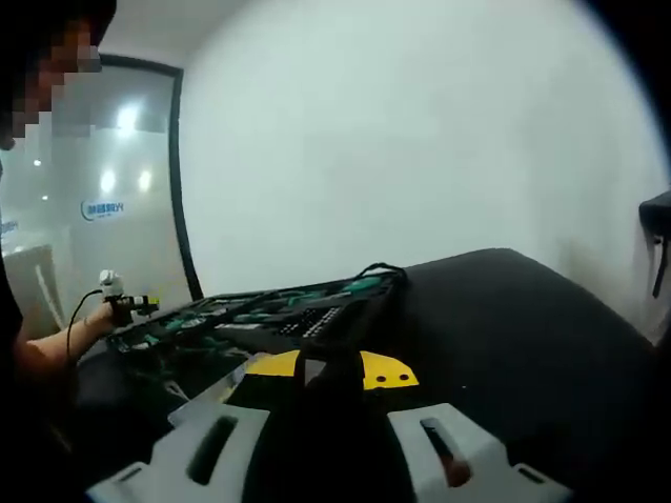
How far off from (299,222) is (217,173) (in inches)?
18.67

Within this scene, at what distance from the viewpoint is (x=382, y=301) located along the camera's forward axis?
218mm

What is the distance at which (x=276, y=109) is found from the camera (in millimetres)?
632

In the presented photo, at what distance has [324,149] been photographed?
58.9cm

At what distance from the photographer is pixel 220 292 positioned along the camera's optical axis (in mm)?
905

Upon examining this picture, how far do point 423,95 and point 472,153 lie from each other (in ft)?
0.652

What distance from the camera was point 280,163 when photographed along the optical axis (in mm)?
658

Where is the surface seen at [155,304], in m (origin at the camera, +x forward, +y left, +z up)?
(0.470, 0.518, -0.152)

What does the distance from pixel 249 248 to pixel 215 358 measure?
63.3cm

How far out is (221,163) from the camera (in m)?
0.779

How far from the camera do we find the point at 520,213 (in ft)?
1.302

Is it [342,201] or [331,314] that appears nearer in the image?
[331,314]

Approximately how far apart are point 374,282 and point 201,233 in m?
0.899

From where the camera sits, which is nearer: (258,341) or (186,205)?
(258,341)

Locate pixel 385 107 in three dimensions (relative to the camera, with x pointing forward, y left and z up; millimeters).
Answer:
(493, -133, 383)

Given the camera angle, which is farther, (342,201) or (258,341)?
(342,201)

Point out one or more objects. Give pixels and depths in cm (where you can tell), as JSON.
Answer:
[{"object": "counter", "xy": [504, 315]}, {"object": "toolbox", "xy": [283, 315], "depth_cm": 29.0}]

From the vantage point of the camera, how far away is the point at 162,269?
84.4 cm
